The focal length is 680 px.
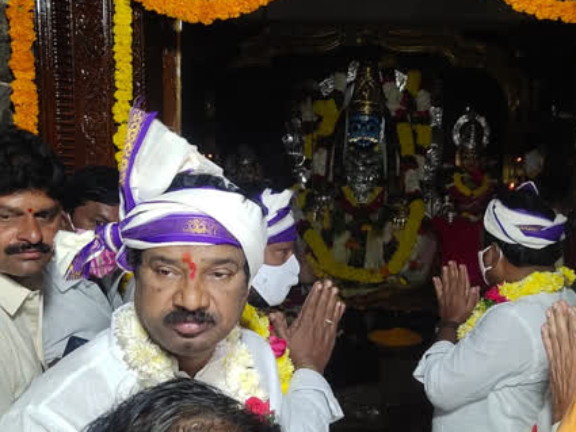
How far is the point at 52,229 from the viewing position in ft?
9.36

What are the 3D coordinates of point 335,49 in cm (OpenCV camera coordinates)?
(54, -185, 765)

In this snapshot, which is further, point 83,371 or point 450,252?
point 450,252

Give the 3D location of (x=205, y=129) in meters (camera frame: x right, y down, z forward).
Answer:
(-0.88, -0.92, 7.41)

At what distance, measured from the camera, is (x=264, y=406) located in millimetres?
2051

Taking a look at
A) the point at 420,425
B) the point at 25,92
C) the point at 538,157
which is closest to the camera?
the point at 25,92

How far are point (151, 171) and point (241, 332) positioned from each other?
2.35ft

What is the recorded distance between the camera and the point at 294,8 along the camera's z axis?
7.23m

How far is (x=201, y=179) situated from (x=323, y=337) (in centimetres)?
89

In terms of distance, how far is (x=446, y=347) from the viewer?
310 centimetres

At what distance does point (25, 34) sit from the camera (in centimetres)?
411

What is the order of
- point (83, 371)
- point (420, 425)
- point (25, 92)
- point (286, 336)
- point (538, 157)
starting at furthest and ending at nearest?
point (538, 157) > point (420, 425) > point (25, 92) > point (286, 336) > point (83, 371)

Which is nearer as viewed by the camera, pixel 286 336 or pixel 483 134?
pixel 286 336

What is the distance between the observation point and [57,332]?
3113 millimetres

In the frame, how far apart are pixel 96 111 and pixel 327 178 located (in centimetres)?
393

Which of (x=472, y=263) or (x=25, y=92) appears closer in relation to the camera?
(x=25, y=92)

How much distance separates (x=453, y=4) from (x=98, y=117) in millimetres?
4248

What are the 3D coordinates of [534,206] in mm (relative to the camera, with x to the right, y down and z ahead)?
(1143, -44, 3096)

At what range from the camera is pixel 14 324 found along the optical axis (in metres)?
2.69

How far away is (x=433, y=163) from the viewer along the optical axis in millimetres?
7657

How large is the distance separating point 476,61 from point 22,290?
5760 millimetres

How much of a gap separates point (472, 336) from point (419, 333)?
4331 mm

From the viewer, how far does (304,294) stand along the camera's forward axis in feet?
22.2
